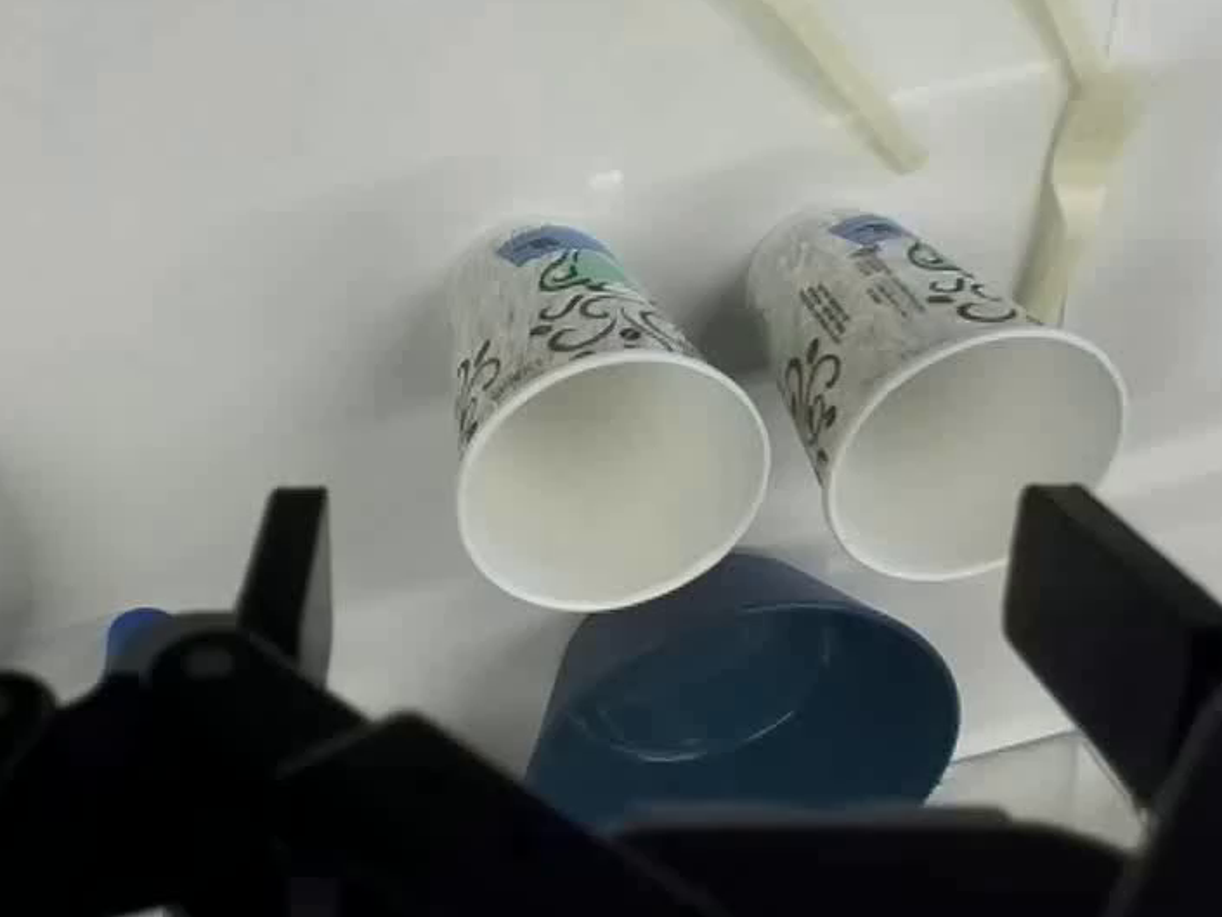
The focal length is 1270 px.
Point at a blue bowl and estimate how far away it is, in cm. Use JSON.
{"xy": [749, 695], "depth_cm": 57.1}
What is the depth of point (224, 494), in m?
0.47
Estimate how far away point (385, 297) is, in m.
0.44
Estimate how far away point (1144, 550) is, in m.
0.14
